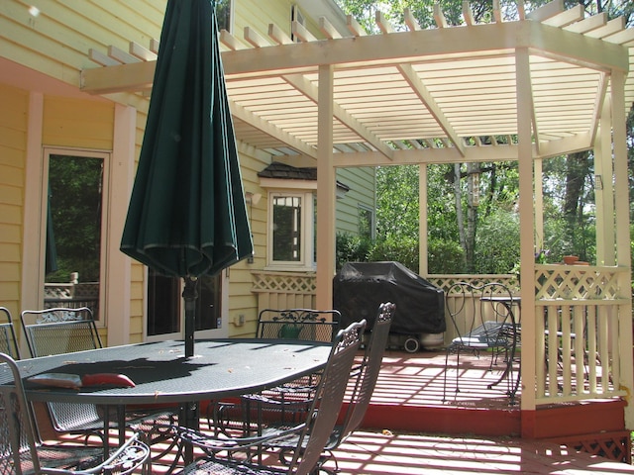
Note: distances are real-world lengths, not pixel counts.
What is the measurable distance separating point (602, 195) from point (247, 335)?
502cm

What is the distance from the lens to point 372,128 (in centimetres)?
859

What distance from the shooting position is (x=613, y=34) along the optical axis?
17.1 feet

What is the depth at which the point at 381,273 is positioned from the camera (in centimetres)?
887

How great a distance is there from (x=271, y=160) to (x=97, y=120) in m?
3.96

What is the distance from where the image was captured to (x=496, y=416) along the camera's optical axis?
4785 mm

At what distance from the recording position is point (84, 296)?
5922 millimetres

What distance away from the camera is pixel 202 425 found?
194 inches

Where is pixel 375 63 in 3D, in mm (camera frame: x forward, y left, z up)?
(5363, -516, 1521)

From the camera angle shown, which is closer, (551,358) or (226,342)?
(226,342)

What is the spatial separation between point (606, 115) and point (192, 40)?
17.8 feet

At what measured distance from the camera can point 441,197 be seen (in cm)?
2336

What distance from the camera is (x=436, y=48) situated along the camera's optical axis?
16.6 ft

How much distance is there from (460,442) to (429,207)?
18822 millimetres

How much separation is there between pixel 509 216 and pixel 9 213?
15.7 meters

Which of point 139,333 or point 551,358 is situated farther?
point 139,333

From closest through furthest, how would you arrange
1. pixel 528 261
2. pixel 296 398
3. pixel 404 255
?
pixel 296 398, pixel 528 261, pixel 404 255

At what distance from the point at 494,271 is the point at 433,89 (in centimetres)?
1158

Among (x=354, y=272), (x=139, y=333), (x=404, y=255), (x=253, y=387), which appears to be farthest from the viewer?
(x=404, y=255)

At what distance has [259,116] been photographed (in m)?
7.88

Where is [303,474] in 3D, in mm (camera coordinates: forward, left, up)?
(2268, 49, -878)

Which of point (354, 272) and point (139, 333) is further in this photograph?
point (354, 272)

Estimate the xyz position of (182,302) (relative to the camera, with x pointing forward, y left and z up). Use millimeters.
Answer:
(7176, 1572, -760)
